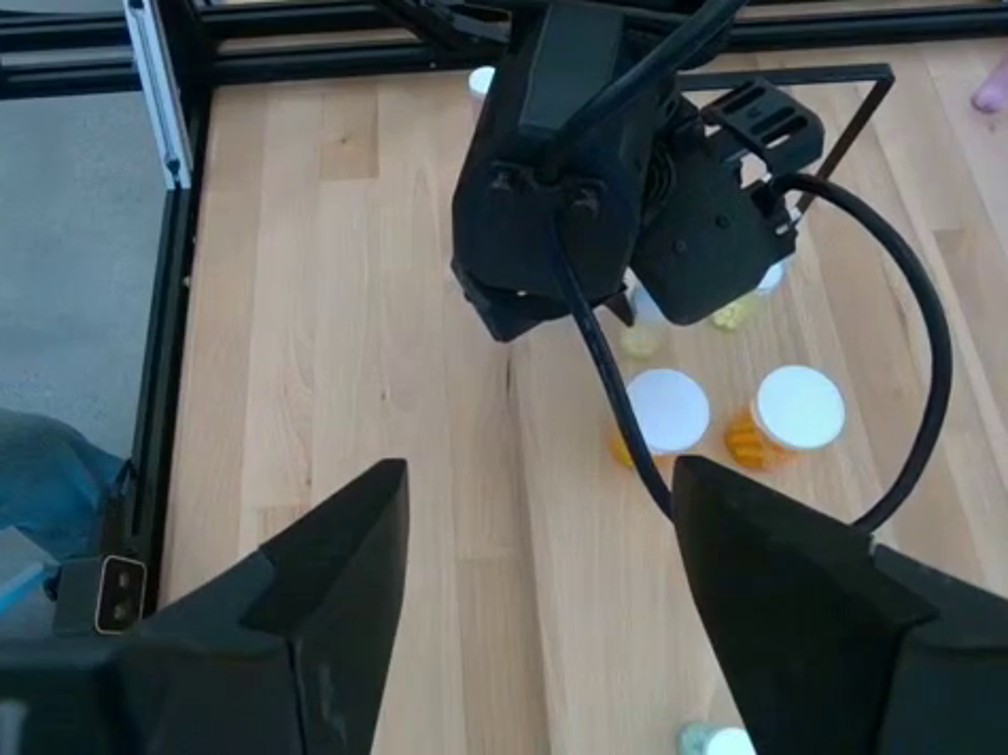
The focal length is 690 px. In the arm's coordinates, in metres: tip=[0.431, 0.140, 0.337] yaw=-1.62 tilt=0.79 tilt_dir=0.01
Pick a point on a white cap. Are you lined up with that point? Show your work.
White cap: at (801, 404)
Where the gripper would land, going straight down: (529, 631)
Offset right in the picture ≈ 0.143 m
Offset up in the picture ≈ 0.104 m
Picture right, in the arm's axes = (cos(yaw), sin(yaw)) = (cos(-1.62), sin(-1.62)) = (-0.049, -0.999)
Picture up, in the arm's axes = (-sin(yaw), cos(yaw)) = (0.999, -0.049)
Move = offset right * picture right + offset up * picture up = 0.143 * (-0.049, -0.999) + 0.104 * (0.999, -0.049) = (0.097, -0.148) m
New position = tip + move = (0.431, 0.140) + (0.097, -0.148) = (0.528, -0.008) m
Length of the move = sqrt(0.097^2 + (-0.148)^2) = 0.177 m
Lined up (within 0.02 m)? 0.177 >= 0.02, so no
